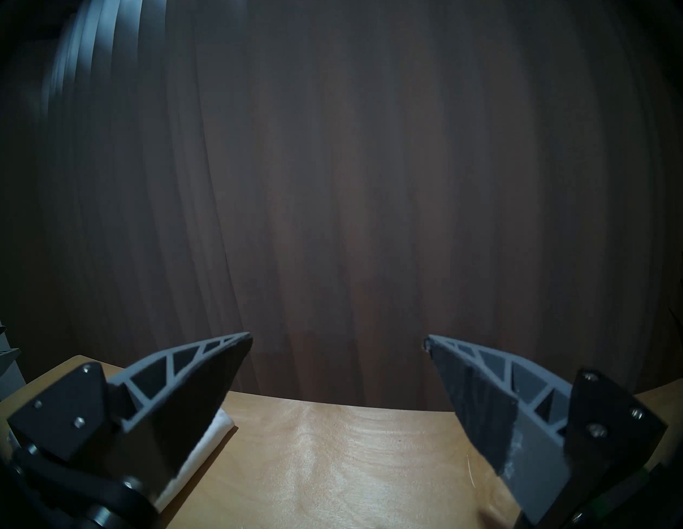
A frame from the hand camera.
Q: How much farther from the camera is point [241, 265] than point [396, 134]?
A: 26.2 cm
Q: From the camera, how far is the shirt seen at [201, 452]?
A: 26.2 cm
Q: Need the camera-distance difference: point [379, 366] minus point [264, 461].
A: 63.4 cm
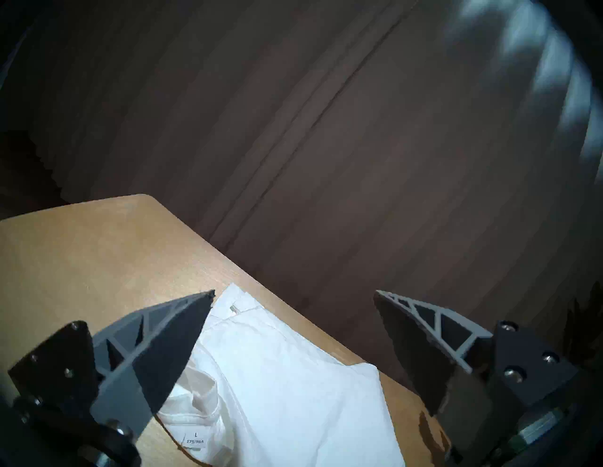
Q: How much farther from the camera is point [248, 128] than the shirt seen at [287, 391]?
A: 60.8 cm
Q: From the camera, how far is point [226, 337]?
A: 28.8 cm
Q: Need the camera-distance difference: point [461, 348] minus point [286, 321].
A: -34.9 cm
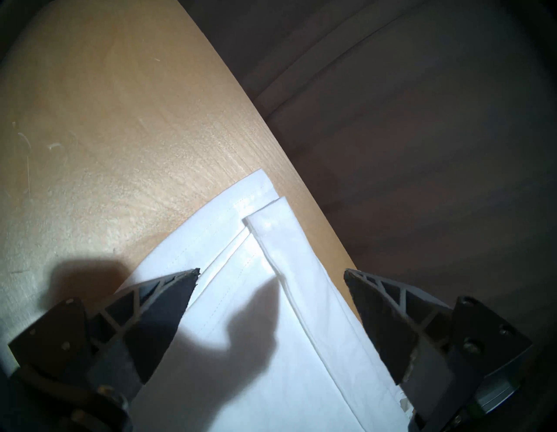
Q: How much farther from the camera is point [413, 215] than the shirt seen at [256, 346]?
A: 55.5 cm
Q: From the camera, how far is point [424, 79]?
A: 49.0 cm
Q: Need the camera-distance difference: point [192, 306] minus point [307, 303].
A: -6.6 cm
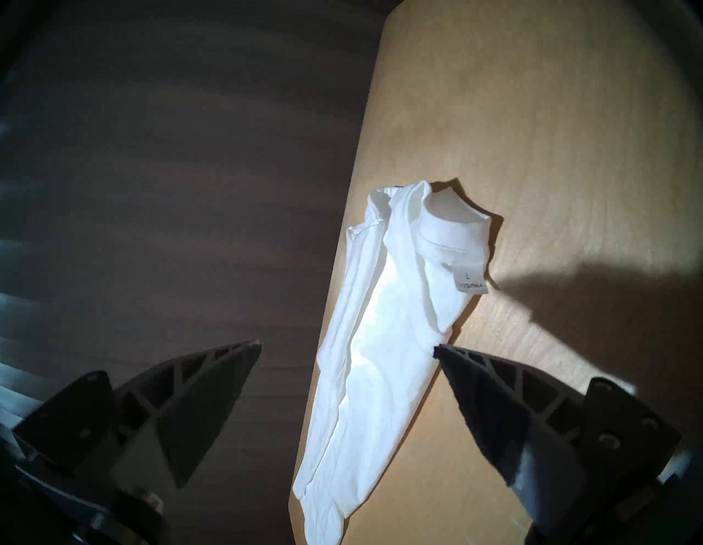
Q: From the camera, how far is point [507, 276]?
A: 15.9 cm
